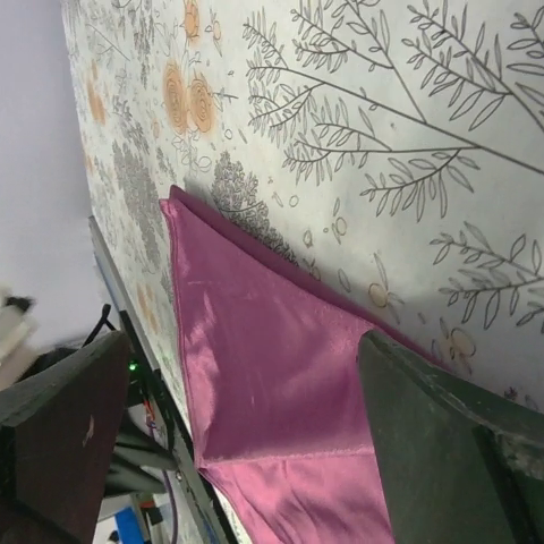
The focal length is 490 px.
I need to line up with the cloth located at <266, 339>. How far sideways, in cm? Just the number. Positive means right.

+1.0

